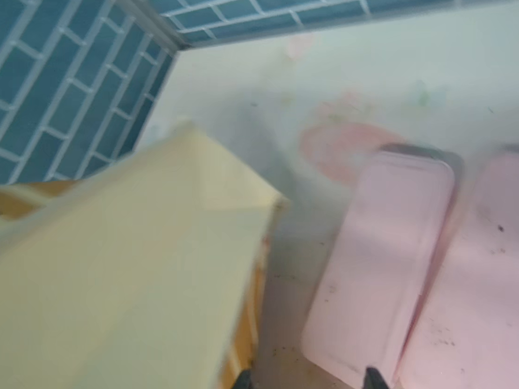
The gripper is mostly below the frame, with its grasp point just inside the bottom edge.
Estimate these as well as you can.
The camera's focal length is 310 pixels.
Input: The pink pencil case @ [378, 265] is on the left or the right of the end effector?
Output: right
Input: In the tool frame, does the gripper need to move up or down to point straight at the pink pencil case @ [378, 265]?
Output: down
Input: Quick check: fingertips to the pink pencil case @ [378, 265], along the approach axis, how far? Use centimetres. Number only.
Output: 16.8
